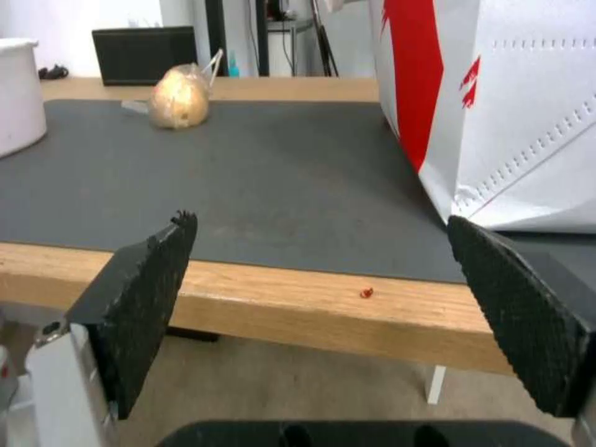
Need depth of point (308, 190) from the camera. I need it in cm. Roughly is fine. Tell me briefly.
The z-distance from the camera to point (308, 190) is 30cm.
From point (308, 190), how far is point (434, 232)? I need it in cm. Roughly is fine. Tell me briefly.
The straight-line distance between point (308, 190) and point (434, 232) is 12cm.
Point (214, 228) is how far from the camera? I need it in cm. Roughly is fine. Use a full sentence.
From the look of it, point (214, 228) is 26cm from the camera.
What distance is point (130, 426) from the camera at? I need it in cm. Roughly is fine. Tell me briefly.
Point (130, 426) appears at a camera distance of 99cm.
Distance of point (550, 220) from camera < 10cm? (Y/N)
N.
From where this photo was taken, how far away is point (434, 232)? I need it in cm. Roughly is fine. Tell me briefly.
Point (434, 232) sits 24cm from the camera.
